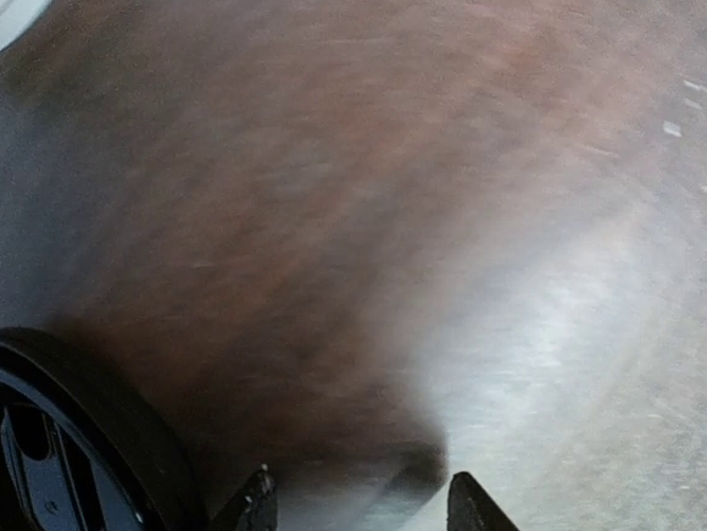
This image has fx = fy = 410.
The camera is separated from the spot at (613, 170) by 9.4 centimetres.
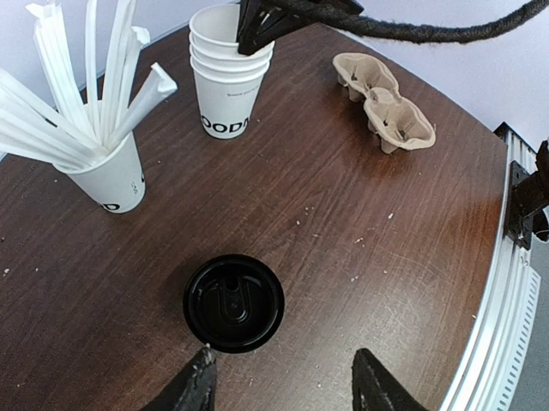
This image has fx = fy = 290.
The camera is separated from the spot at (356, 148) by 39.9 centimetres.
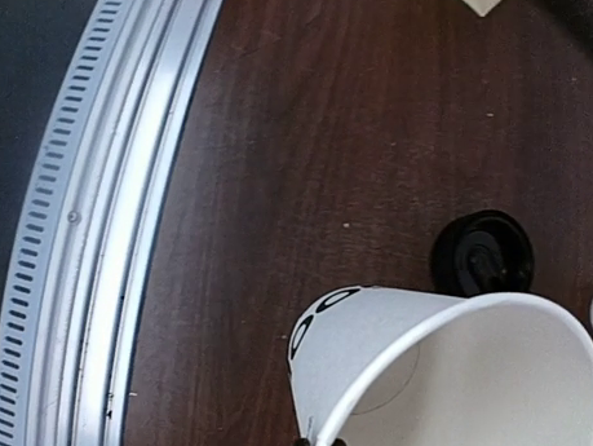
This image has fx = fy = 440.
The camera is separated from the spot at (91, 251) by 34.0 centimetres.
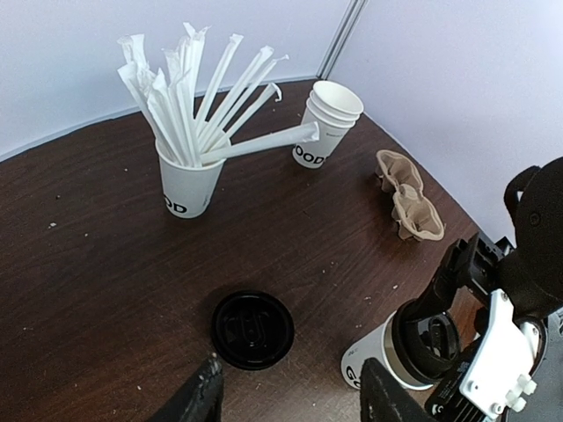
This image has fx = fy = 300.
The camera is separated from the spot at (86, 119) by 43.3 centimetres.
